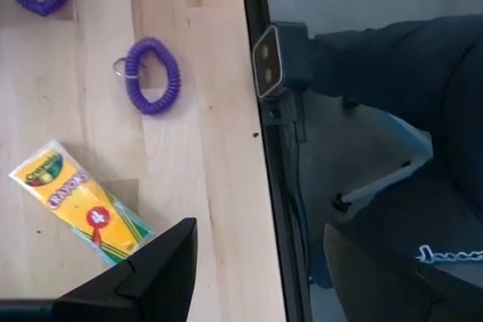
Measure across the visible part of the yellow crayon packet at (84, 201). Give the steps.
Physical size ≈ 3.3 cm
Edge pixels: (65, 222), (100, 185)
Apparent size = √((100 − 65)² + (222 − 185)²) = 51 px
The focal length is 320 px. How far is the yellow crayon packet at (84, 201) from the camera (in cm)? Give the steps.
Distance from the camera = focal length × physical size ÷ apparent size = 320 × 3.3 ÷ 51 = 20.7 cm
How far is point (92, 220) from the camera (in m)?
0.218
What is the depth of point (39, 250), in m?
0.225
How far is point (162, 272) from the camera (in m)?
0.070
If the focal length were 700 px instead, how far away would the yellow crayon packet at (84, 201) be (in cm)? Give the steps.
Distance from the camera = focal length × physical size ÷ apparent size = 700 × 3.3 ÷ 51 = 45.3 cm
